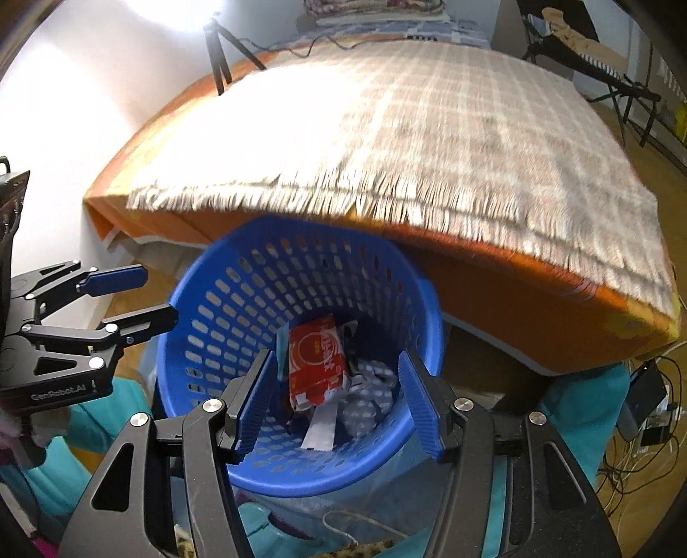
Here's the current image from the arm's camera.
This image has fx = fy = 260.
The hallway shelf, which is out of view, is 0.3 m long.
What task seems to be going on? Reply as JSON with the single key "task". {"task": "handling items in a container with a hand-held gripper"}
Estimate the camera's range to pixel (419,169). Roughly 6.7 in.
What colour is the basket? Blue
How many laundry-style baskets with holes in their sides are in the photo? One
what depth is the white strip at (320,434) at Roughly 11.2 in.
What's the distance to the spot at (369,395) from the camera position? Roughly 13.5 in.
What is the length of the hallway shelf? The hallway shelf is 0.3 m long.
